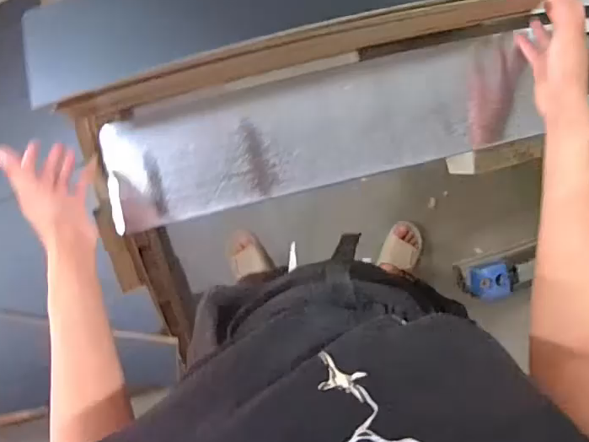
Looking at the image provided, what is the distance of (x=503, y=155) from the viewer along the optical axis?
90.1cm

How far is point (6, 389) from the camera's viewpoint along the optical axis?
4.150 ft

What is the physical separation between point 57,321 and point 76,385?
2.55 inches

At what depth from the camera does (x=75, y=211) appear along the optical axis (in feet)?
1.664

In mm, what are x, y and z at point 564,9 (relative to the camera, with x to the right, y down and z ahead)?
(264, -201, 424)

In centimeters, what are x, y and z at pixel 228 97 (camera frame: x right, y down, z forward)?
(-7.8, -14.4, 59.2)

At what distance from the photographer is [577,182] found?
0.425m

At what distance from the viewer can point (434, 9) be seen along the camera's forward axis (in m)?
0.491

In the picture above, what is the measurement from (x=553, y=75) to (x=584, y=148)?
0.075 m

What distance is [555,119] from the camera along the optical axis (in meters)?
0.440

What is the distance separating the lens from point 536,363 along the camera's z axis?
424mm

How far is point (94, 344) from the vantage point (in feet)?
1.490

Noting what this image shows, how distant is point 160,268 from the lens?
1.406 meters

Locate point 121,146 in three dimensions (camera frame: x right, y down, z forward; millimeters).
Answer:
(-215, -90, 613)
